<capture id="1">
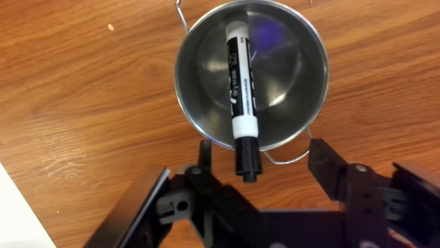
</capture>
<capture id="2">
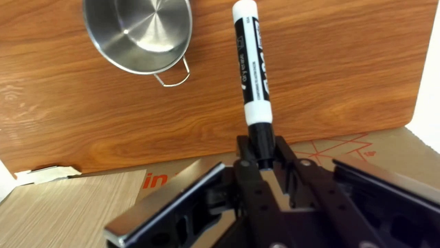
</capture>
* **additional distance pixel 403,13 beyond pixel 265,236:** 20.9 centimetres
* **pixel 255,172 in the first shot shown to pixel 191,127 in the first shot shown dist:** 10.9 centimetres
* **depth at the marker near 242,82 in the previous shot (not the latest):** 18.3 centimetres
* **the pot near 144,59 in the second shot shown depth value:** 27.1 centimetres
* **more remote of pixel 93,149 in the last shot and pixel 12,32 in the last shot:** pixel 93,149 in the last shot
